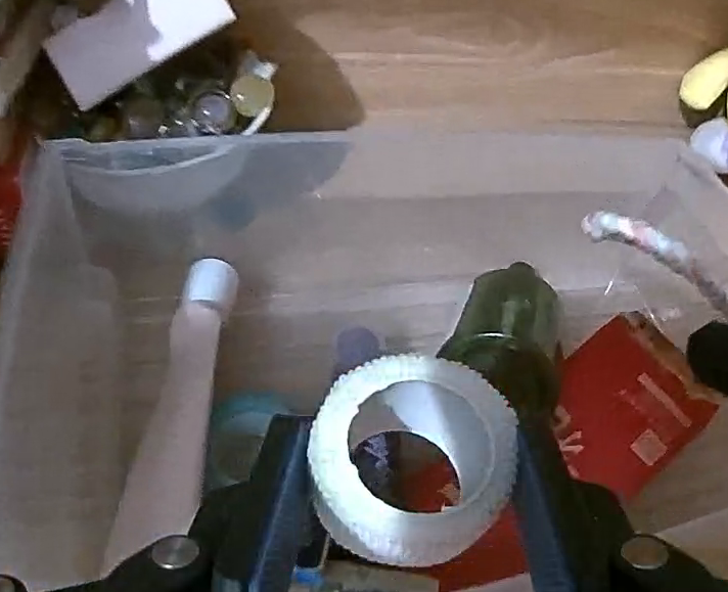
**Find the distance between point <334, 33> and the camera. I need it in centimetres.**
Depth: 30.9 centimetres.

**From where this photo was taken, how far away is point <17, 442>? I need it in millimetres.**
130 millimetres, roughly.

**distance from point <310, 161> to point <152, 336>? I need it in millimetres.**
It's about 92 millimetres.

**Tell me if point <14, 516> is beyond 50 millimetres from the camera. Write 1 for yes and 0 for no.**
1

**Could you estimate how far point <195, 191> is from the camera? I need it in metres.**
0.214 metres or so.

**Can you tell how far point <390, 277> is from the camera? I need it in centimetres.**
It's about 26.7 centimetres away.

